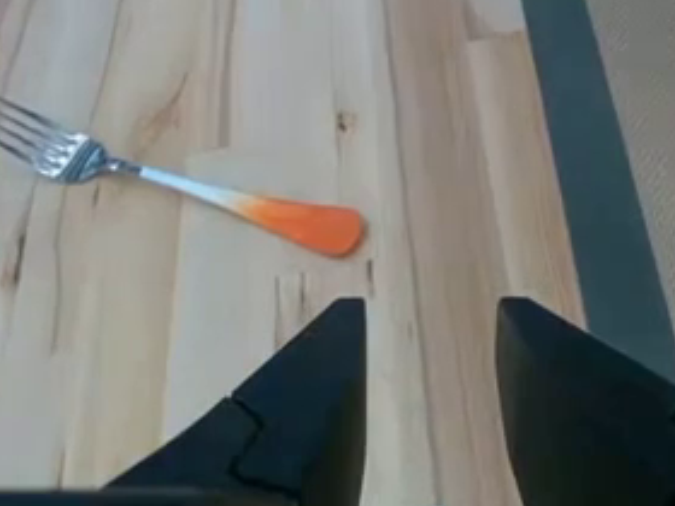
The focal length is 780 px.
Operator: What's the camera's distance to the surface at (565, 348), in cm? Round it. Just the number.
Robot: 9
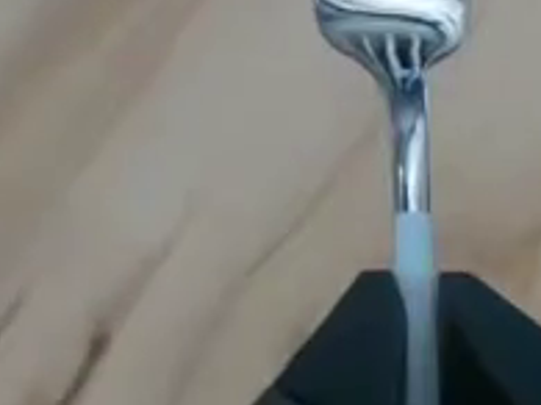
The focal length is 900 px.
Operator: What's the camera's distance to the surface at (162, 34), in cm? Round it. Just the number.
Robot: 25
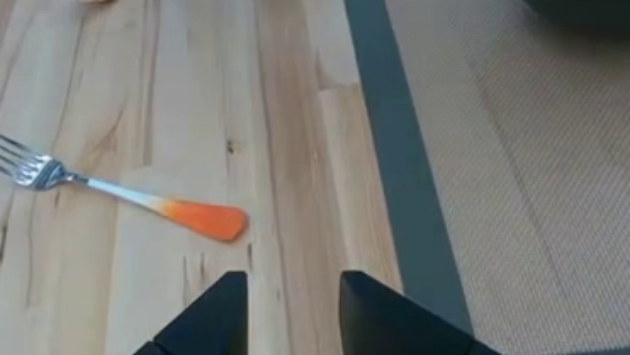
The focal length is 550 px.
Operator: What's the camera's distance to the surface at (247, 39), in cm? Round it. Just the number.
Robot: 40
